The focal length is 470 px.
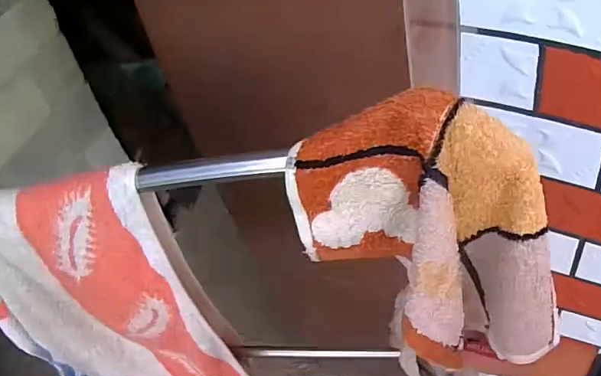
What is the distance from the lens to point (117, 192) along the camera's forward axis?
29.0 cm

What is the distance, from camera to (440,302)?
224 mm

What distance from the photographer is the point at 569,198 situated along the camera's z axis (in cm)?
60.6

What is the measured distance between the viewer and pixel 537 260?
23.2 cm

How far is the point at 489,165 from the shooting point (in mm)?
218

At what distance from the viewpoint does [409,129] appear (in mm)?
210

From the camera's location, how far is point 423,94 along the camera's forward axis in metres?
0.215

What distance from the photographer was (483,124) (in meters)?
0.211

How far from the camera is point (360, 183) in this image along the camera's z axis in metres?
0.241
